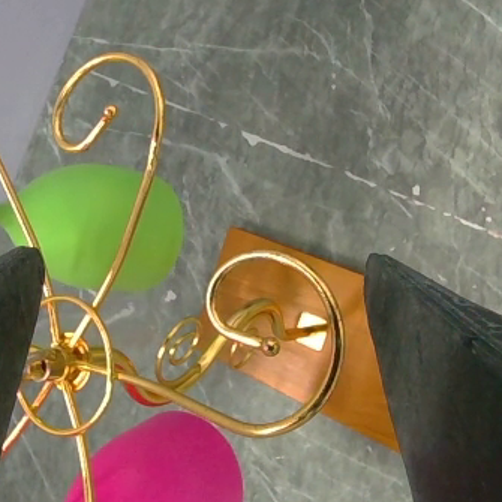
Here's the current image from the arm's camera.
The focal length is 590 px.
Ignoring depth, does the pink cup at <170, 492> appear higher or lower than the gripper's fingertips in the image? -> lower
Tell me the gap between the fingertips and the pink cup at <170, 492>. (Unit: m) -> 0.205 m
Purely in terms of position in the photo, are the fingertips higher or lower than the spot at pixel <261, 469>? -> higher
